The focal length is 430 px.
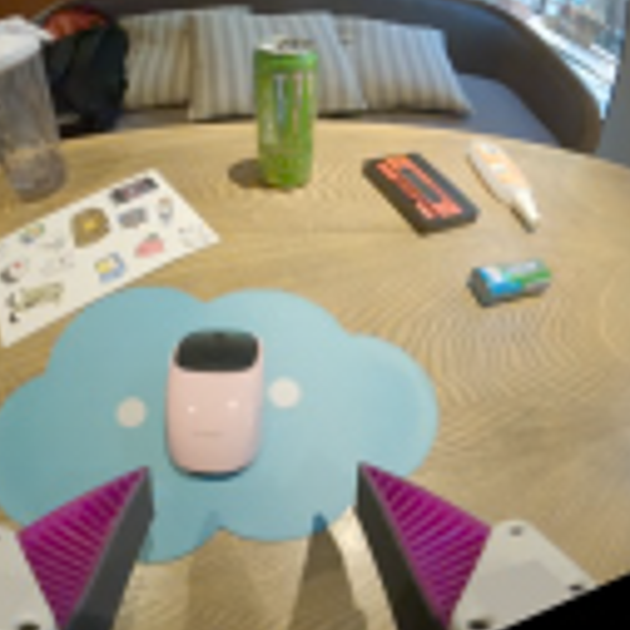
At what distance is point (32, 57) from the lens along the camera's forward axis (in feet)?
0.99

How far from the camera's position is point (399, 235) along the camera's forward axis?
0.41m

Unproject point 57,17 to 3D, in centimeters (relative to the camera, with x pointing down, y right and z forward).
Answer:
(-102.3, -82.2, 100.7)

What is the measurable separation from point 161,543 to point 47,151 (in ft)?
1.36

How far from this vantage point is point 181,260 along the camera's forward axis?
14.42 inches

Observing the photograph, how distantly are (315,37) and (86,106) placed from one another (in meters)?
0.66

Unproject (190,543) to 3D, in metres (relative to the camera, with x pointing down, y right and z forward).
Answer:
(0.135, -0.068, 0.223)

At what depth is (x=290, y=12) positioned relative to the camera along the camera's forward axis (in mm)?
1148

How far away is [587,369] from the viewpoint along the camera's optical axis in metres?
0.33

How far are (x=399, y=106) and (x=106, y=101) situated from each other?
0.77 metres

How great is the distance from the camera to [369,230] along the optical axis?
1.337 feet

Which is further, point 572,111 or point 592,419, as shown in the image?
point 572,111

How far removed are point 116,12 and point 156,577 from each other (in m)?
1.57

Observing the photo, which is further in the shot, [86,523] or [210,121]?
[210,121]

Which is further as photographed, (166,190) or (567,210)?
(567,210)

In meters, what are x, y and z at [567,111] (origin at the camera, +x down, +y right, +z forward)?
(-0.587, 0.790, 1.022)

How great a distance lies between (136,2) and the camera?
3.545 feet

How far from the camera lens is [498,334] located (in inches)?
13.43

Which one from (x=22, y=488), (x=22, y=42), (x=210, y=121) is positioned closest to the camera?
(x=22, y=488)

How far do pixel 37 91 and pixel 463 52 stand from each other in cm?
136.3

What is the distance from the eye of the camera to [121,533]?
0.10 meters

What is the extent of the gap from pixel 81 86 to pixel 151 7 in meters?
0.45

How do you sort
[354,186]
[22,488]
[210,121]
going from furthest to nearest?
1. [210,121]
2. [354,186]
3. [22,488]
